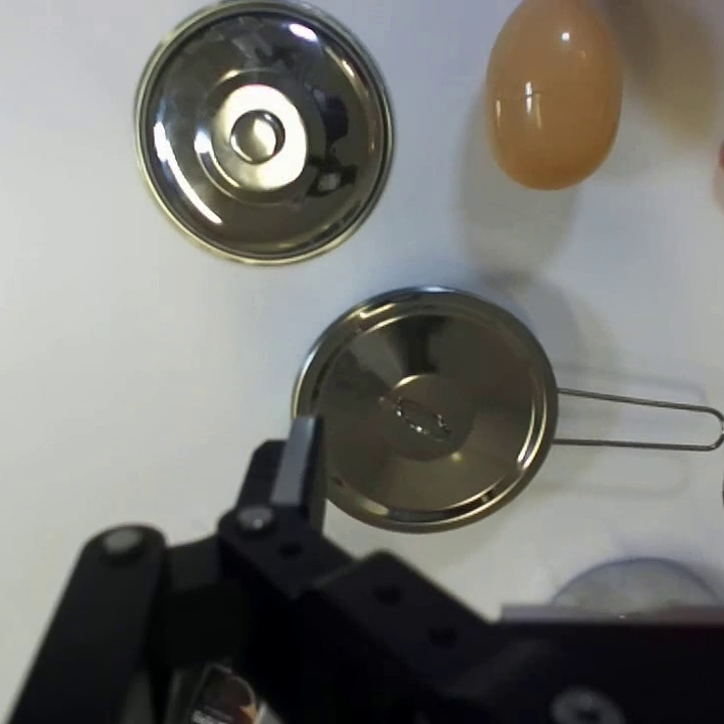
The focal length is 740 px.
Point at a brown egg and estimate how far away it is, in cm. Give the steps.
Location: (556, 63)
Edge pixels: (487, 94), (620, 94)
Size in pixels = 620 − 487 = 133 px
Actual size ≈ 4.1 cm
Depth = focal length × actual size ÷ size in pixels = 740 × 4.1 ÷ 133 = 22.8 cm
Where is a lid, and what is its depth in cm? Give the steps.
Location: (265, 122)
Edge pixels: (137, 131), (391, 131)
Size in pixels = 391 − 137 = 254 px
Actual size ≈ 9.1 cm
Depth = focal length × actual size ÷ size in pixels = 740 × 9.1 ÷ 254 = 26.5 cm
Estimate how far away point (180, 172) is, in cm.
26.9
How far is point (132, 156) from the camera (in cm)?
26.9
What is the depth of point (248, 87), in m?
0.26
